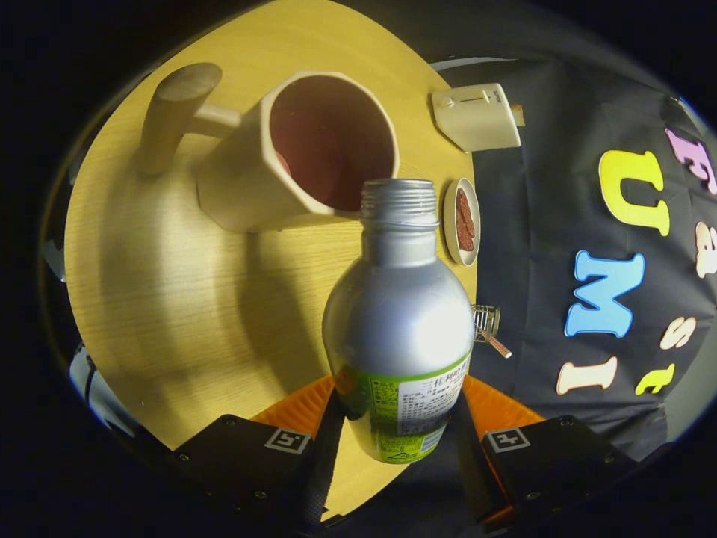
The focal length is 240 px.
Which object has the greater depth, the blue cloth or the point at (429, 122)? blue cloth not found
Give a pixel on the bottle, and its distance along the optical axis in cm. (399, 321), 7.5 cm
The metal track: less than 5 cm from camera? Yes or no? no metal track in this image
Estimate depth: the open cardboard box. not in frame
